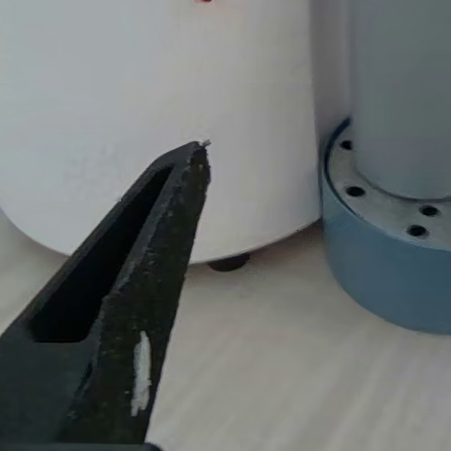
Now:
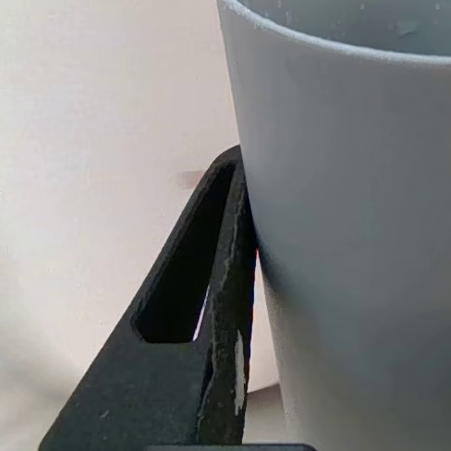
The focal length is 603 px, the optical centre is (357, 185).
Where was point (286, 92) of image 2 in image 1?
moved
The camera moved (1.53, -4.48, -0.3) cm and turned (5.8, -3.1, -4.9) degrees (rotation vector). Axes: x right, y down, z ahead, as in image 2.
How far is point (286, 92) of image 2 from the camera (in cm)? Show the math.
In image 1: it moved, so can't triangulate
Depth ≈ 7.6 cm
